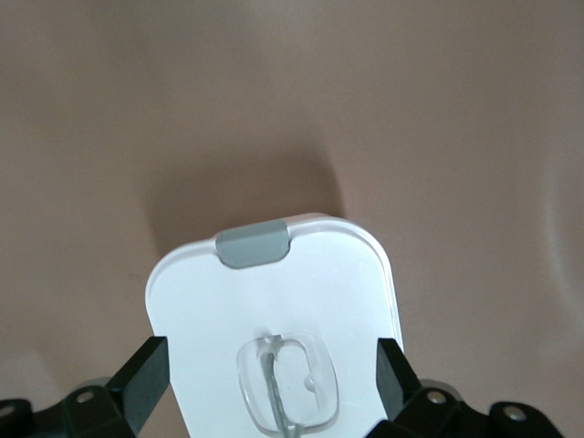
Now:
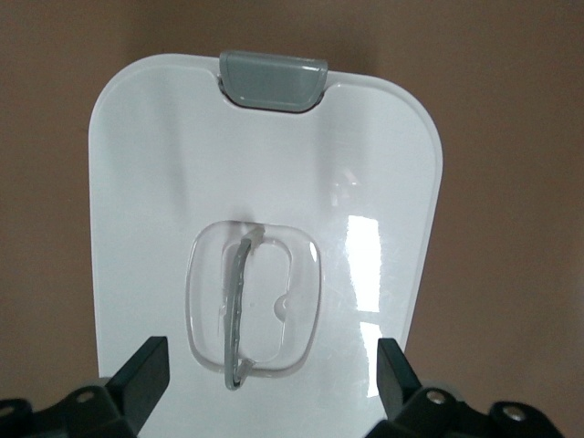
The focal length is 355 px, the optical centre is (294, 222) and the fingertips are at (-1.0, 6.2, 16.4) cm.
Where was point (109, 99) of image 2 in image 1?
[154, 293]
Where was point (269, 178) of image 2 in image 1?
[272, 305]
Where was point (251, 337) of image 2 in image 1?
[295, 408]
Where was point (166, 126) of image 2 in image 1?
[195, 295]
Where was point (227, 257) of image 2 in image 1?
[261, 361]
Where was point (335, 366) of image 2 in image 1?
[362, 411]
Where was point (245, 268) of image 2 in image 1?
[276, 365]
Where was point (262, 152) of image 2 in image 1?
[262, 291]
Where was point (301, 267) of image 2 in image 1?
[314, 352]
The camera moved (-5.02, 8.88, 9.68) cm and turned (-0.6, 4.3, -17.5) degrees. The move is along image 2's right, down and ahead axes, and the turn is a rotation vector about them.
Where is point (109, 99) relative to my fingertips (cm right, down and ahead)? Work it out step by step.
Match in image 1: (154, 293)
Lens distortion: small
Corrected for the turn = (154, 293) rotated by (0.6, -4.3, 17.5) degrees = (108, 241)
Shift in y = 241 - 99 = 142 px
Pixels from centre = 241 - 222 = 19 px
Depth = (focal length * move down - pixels from centre * move ahead) / shift = (355 * 8.88 - 19 * 9.68) / 142 = (3152.4 - 183.92) / 142 = 2968.48 / 142 = 20.9 cm
Right of the camera: about -11.1 cm
Down from the camera: about -7.3 cm
From the fingertips = (right, down, depth) - fingertips = (-11.1, -7.3, 20.9) - (-1.0, 6.2, 16.4) = (-10.1, -13.5, 4.5) cm
If I closed now, would that point be between the fingertips? no
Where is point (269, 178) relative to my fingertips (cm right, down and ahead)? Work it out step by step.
Match in image 1: (272, 305)
Lens distortion: small
Corrected for the turn = (272, 305) rotated by (0.6, -4.3, 17.5) degrees = (222, 287)
Shift in y = 287 - 178 = 109 px
Pixels from centre = 287 - 222 = 65 px
Depth = (focal length * move down - pixels from centre * move ahead) / shift = (355 * 8.88 - 65 * 9.68) / 109 = (3152.4 - 629.2) / 109 = 2523.2 / 109 = 23.1 cm
Right of the camera = (x - centre x) * depth / focal length = (269 - 294) * 23.1 / 355 = -1.6 cm
Down from the camera = (y - centre y) * depth / focal length = (178 - 222) * 23.1 / 355 = -2.9 cm
From the fingertips = (right, down, depth) - fingertips = (-1.6, -2.9, 23.1) - (-1.0, 6.2, 16.4) = (-0.6, -9.1, 6.7) cm
If I closed now, would that point be between the fingertips? no
